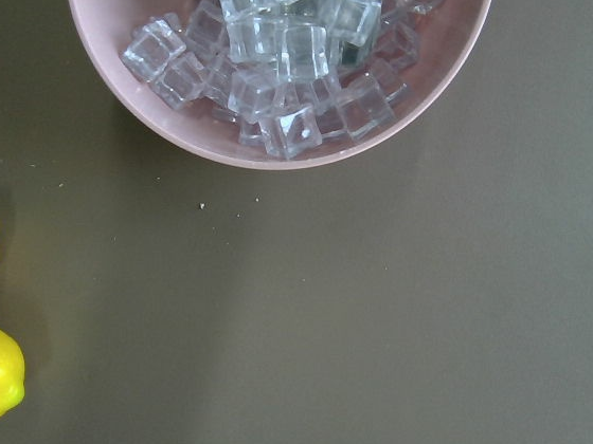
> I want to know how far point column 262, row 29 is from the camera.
23.7 centimeters
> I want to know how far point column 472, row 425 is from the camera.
33.6 centimeters
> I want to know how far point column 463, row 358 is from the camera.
33.3 centimeters
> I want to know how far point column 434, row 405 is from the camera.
33.6 centimeters
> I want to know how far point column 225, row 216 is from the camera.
33.2 centimeters
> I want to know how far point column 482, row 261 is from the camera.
32.7 centimeters
